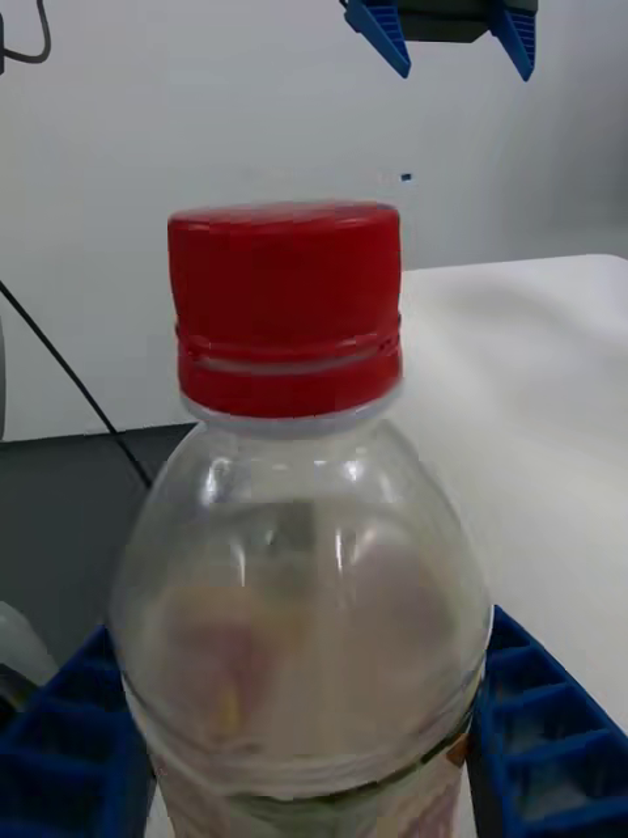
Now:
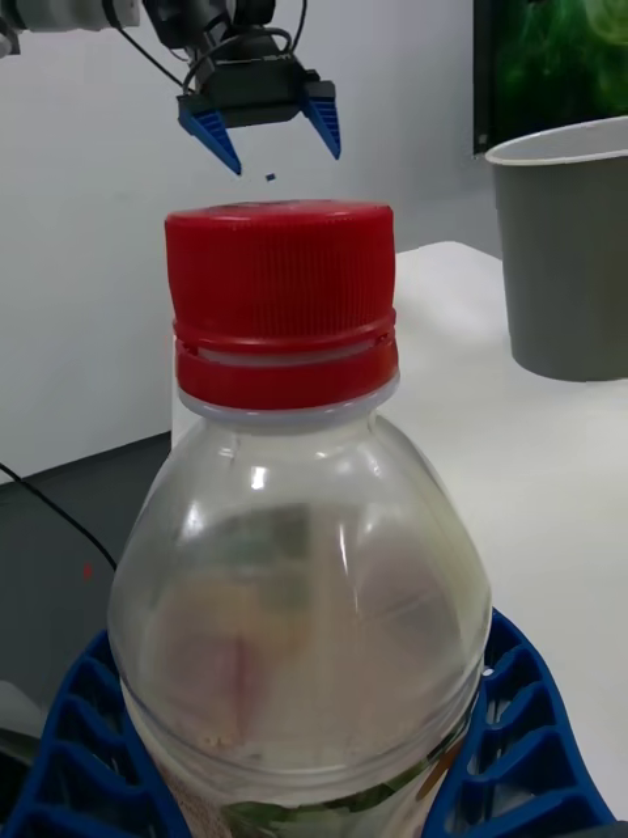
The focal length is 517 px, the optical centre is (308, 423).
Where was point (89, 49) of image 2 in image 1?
[255, 23]
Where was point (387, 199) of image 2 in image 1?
[526, 220]
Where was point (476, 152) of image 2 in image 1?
out of view
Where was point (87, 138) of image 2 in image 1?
[234, 110]
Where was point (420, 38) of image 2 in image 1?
[602, 49]
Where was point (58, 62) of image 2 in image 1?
[223, 32]
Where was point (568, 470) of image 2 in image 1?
out of view
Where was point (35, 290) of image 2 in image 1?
[153, 251]
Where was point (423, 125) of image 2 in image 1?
[583, 145]
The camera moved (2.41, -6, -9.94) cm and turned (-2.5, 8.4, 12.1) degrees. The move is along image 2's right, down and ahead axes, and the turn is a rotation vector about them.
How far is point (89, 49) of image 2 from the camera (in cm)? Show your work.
Same point in image 1: (255, 23)
Lens distortion: too large to triangulate
Depth ≈ 143.3 cm
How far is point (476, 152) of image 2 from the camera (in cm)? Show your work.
Same point in image 1: out of view, so can't triangulate
Depth ≈ 152.2 cm
